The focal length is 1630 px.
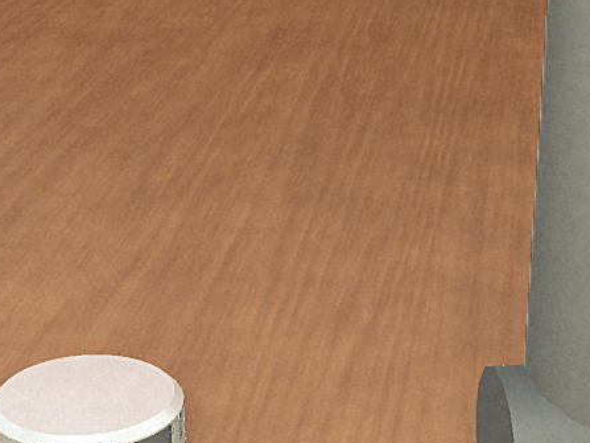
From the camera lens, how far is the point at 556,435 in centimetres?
47.3

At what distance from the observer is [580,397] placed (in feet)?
1.548

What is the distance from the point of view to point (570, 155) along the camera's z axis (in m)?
0.447

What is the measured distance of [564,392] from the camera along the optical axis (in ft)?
1.553

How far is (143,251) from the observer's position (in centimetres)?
94.9

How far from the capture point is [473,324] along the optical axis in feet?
2.791

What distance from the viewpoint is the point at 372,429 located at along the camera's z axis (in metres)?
0.745

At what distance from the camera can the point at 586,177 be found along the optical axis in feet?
1.462

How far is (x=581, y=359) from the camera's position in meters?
0.467
